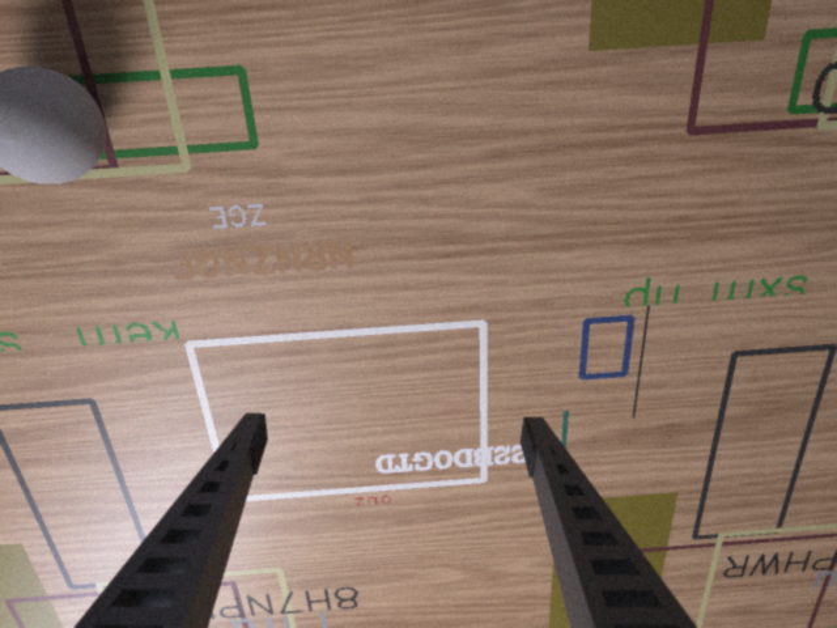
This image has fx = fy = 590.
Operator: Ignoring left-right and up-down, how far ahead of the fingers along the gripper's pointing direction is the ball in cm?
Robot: 7.1
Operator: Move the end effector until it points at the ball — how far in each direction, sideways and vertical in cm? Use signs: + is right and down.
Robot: [-11.4, -7.0]
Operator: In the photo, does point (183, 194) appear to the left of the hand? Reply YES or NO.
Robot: YES
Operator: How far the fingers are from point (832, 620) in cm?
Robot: 39.7
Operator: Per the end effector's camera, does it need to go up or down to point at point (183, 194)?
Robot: up
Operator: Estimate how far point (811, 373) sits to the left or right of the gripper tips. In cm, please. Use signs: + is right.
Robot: +20.9
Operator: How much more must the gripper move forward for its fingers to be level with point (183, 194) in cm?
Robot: 10.7
